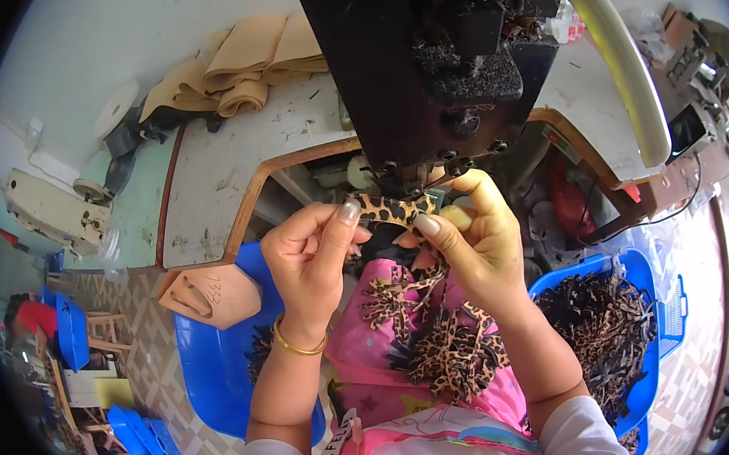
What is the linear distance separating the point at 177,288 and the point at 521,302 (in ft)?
2.614

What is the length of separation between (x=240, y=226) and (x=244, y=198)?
0.046 metres

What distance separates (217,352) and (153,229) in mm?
547

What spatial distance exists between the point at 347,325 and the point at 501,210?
0.413m

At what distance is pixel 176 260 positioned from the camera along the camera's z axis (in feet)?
1.310

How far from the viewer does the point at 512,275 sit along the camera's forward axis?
0.169 meters

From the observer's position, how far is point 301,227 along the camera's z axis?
18.9 cm

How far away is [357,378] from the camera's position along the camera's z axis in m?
0.425

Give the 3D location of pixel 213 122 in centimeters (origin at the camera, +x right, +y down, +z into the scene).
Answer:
(-31.0, -20.6, 44.8)

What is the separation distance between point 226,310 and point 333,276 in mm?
697

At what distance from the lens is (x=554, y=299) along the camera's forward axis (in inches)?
21.61

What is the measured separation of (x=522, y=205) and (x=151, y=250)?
1.162 meters

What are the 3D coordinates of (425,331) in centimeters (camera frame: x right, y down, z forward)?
(11.2, 19.9, 46.7)

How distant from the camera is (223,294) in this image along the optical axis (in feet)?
2.251

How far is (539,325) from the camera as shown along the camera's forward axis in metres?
0.192

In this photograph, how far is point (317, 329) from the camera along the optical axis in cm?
21.1

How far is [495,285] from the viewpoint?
0.172m

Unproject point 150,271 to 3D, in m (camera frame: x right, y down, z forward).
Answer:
(-0.442, 0.097, 0.410)
